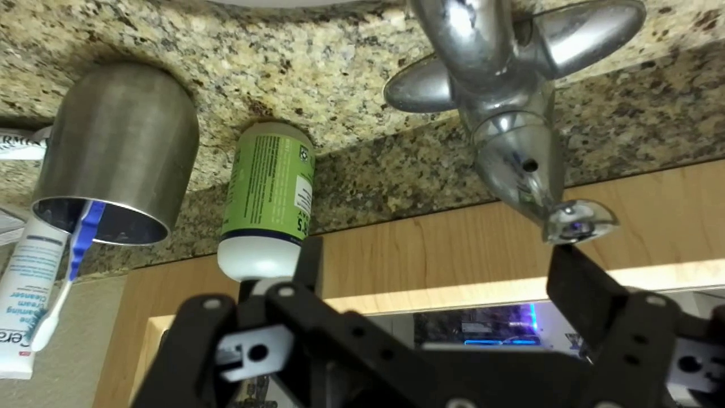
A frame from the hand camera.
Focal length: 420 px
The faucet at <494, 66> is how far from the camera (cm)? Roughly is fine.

19

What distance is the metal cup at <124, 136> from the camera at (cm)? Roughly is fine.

25

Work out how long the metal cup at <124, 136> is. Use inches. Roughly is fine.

5

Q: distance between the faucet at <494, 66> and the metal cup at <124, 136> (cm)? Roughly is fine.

21

